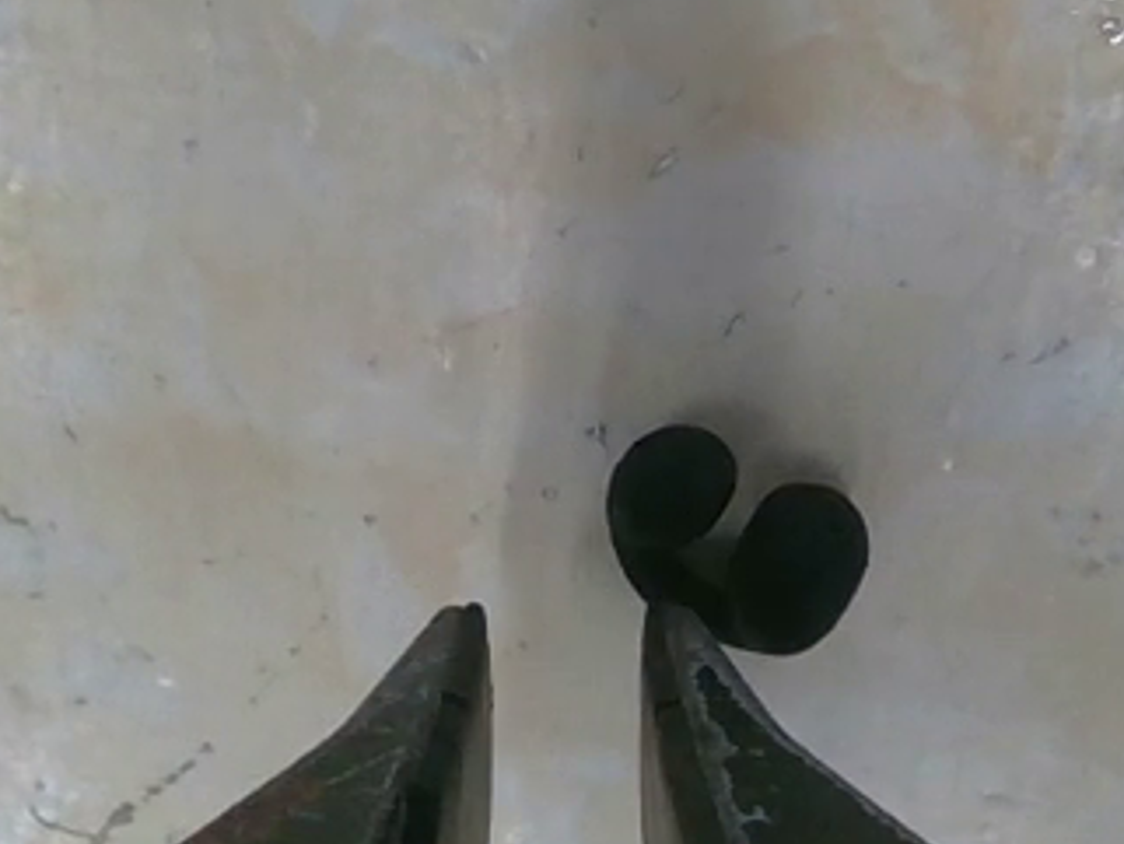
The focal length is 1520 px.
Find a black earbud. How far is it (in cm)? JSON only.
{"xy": [765, 586], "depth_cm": 15.2}
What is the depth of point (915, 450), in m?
0.154
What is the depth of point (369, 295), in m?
0.154
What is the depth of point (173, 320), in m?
0.158
